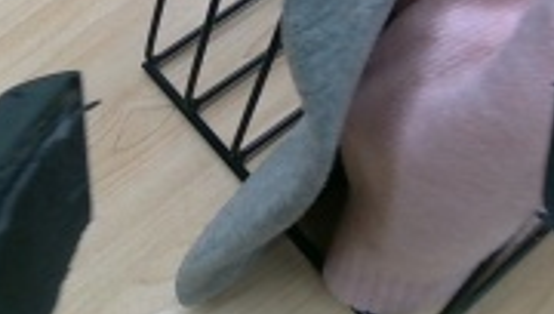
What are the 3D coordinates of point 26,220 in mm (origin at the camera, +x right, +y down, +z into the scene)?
(-28, 7, 74)

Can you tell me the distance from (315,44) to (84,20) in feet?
0.772

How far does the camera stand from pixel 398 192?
161 mm

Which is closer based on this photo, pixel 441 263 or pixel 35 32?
pixel 441 263

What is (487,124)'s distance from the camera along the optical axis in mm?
135

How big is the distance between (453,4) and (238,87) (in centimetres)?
14.6

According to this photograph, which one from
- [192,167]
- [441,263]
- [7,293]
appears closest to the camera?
[7,293]

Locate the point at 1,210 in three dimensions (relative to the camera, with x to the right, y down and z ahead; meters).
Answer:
(-0.029, 0.006, 0.069)

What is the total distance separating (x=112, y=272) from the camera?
0.813ft

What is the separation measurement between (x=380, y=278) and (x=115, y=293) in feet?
0.319

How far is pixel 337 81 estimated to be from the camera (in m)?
0.098

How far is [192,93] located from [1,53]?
3.89 inches

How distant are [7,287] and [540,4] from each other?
0.325 feet

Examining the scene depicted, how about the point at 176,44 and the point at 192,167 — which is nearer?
the point at 192,167

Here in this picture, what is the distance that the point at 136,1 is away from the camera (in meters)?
0.308

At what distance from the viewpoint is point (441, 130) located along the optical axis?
14.2 cm

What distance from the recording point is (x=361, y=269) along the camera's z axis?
0.209m

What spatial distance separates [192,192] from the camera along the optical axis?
0.856 ft

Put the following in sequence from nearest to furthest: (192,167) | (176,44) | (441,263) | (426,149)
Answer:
(426,149)
(441,263)
(192,167)
(176,44)

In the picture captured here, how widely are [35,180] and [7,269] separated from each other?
10 millimetres

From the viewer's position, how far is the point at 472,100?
0.135 metres

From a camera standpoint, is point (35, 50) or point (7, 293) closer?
point (7, 293)

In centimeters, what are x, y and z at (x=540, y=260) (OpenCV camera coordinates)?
(9.1, 3.5, 24.1)
